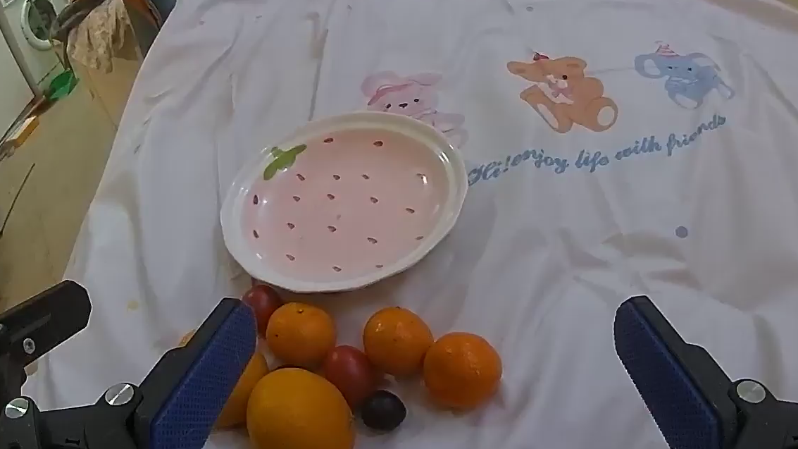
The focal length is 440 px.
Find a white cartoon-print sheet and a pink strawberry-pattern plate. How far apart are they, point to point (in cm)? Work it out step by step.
White cartoon-print sheet: at (658, 130), depth ≈ 37.8 cm
Pink strawberry-pattern plate: at (338, 206), depth ≈ 35.7 cm
Difference in the image plane ≈ 30.3 cm
Depth difference = 37.8 - 35.7 = 2.1 cm
Distance = √(difference in the image plane² + depth difference²) = √(30.3² + 2.1²) = 30.4 cm
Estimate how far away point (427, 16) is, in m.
0.59
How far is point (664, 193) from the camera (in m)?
0.32
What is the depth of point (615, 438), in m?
0.19
